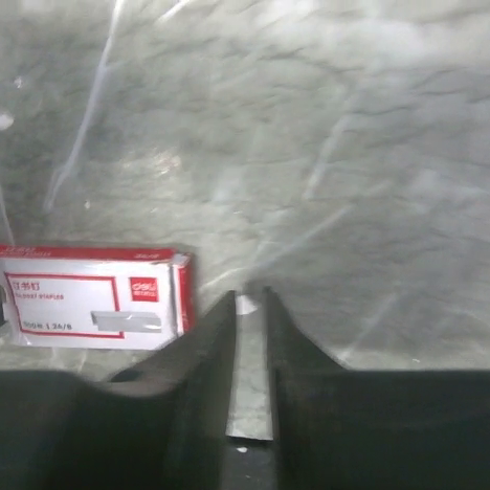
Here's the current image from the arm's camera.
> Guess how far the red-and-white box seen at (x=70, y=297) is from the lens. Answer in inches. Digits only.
5.9
